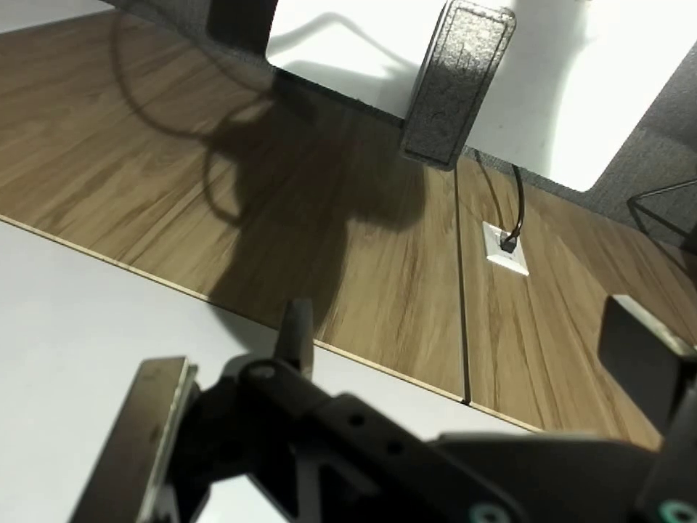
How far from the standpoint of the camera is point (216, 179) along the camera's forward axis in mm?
885

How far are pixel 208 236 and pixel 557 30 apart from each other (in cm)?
51.8

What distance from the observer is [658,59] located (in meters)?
0.395

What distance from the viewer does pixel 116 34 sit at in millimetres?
1280

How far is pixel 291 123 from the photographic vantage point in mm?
1187

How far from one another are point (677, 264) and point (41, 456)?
130.3 cm

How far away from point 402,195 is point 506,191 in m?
0.337

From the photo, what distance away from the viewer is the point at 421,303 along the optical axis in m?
0.787

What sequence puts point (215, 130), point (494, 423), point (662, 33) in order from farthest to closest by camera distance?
point (215, 130)
point (494, 423)
point (662, 33)

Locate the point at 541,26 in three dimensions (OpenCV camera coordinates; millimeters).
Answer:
(147, -178, 401)

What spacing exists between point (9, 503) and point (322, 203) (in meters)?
0.650

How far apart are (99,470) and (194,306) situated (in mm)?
554

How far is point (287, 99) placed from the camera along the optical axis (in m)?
1.307

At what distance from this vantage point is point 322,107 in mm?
1342

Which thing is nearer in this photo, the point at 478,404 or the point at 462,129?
the point at 462,129

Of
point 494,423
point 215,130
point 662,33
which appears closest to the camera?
point 662,33

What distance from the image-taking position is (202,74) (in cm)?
125.2

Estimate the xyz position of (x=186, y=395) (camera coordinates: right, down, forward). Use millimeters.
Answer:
(-32, 26, 106)

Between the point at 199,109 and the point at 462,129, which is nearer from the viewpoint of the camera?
the point at 462,129

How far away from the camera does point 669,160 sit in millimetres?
1223

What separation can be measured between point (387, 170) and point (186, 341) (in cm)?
68.9

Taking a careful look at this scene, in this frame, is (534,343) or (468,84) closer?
(468,84)

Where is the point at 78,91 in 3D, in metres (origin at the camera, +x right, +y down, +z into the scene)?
(-0.486, -0.306, 0.973)
